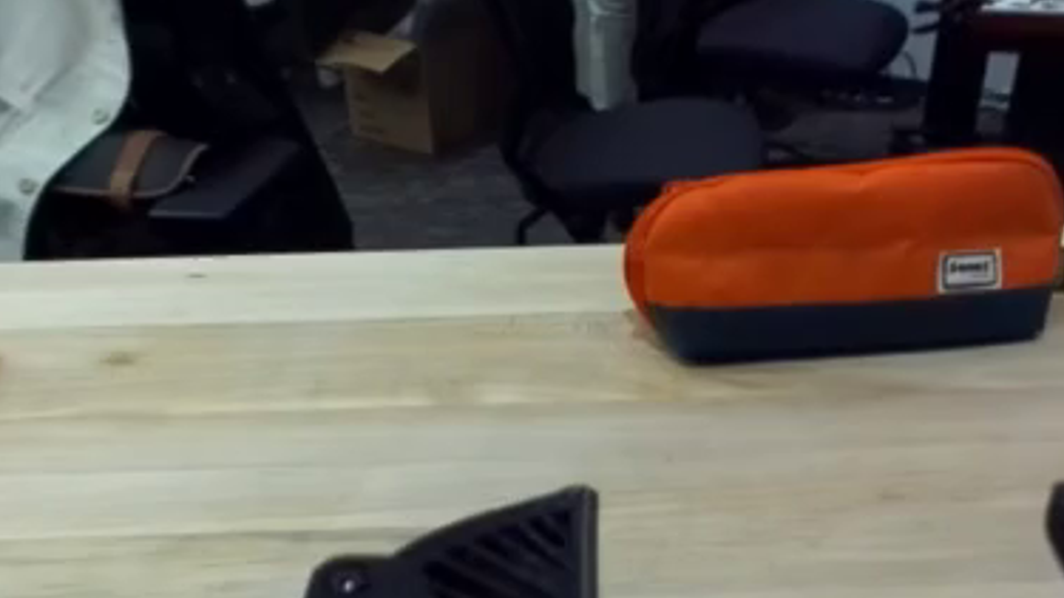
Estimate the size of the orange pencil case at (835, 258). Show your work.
True size ≈ 23.1 cm
Opposite edges: (628, 277), (1060, 238)
Apparent size = √((1060 − 628)² + (277 − 238)²) = 434 px
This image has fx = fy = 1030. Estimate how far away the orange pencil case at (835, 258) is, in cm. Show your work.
Distance = focal length × true size / apparent size = 1030 × 23.1 / 434 = 54.8 cm
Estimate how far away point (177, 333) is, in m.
0.594
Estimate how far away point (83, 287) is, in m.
0.639
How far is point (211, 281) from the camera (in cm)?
64.1
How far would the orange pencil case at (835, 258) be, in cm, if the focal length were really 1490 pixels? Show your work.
Distance = focal length × true size / apparent size = 1490 × 23.1 / 434 = 79.3 cm
